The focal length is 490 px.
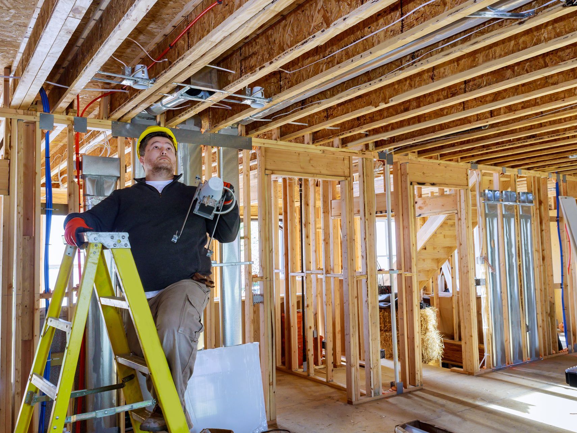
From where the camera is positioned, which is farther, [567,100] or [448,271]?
[448,271]

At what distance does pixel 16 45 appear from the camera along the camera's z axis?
3.15 m

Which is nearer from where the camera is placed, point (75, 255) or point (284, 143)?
point (75, 255)

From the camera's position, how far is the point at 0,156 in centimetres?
491

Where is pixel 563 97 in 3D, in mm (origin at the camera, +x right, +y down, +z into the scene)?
(2119, -919, 3778)

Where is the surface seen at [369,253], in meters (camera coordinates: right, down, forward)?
(0.84, 0.38, 5.02)

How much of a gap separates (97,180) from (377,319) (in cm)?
303

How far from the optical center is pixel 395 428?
3.10 metres

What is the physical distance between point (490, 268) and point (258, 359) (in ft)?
12.4

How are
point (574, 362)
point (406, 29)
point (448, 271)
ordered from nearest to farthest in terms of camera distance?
point (406, 29) → point (574, 362) → point (448, 271)

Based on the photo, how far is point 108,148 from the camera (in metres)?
4.10

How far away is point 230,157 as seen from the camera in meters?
4.27

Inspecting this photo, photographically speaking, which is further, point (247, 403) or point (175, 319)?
point (247, 403)

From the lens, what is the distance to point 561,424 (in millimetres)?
4154

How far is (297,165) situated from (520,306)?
3.85 metres

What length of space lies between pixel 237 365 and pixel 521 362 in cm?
449

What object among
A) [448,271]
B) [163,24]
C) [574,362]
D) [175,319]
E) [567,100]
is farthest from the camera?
[448,271]

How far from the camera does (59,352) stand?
3.64 metres

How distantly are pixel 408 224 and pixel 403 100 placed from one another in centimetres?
201

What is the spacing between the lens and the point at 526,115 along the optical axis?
451 centimetres

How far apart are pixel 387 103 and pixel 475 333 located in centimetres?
352

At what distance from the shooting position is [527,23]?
2.44m

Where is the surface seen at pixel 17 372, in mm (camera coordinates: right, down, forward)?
(-1849, 1068, 3286)
